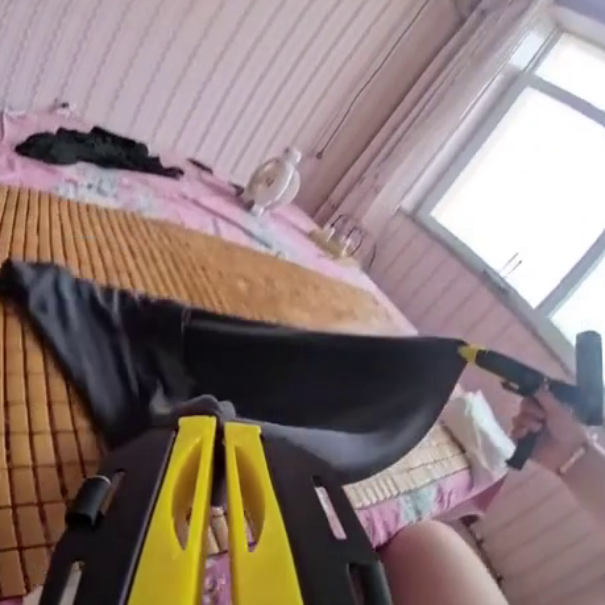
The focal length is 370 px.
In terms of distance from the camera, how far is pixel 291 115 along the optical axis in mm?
2408

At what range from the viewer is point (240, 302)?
91.7 centimetres

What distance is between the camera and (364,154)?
2.759 m

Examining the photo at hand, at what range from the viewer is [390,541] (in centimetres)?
58.7

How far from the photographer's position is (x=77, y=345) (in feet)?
1.454

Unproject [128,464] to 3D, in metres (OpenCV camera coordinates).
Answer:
(-0.045, 0.040, 0.082)

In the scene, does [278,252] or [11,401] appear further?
[278,252]

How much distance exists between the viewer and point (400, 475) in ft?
2.329

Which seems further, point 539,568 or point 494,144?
point 494,144

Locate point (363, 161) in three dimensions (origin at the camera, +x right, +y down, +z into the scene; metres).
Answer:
(0.468, -1.059, 2.771)

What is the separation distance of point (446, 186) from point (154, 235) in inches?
91.10

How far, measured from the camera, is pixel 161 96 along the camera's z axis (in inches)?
75.87

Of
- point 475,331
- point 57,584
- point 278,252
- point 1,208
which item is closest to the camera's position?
point 57,584

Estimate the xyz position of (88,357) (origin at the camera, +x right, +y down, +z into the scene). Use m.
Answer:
(-0.282, 0.062, 0.437)

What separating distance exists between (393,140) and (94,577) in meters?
2.920

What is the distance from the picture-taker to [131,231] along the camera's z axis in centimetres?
90.3

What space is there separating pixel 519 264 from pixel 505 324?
1.528 feet

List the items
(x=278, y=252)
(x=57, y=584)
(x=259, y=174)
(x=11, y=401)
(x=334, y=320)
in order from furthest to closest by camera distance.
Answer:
(x=259, y=174)
(x=278, y=252)
(x=334, y=320)
(x=11, y=401)
(x=57, y=584)

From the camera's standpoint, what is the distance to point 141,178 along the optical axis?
1334mm

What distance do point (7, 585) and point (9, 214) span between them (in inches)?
29.87

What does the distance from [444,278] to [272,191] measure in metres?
1.269

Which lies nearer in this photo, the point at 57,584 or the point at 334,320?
the point at 57,584

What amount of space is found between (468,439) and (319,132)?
2.237 metres
